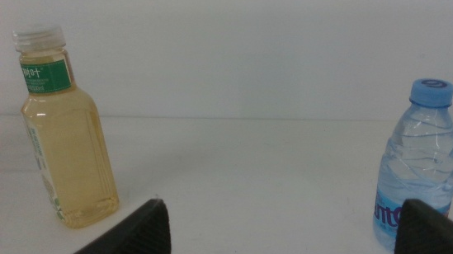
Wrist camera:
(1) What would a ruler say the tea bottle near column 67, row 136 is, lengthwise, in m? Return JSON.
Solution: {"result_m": 0.205}
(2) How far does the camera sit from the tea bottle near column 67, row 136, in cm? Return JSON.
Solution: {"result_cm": 35.4}
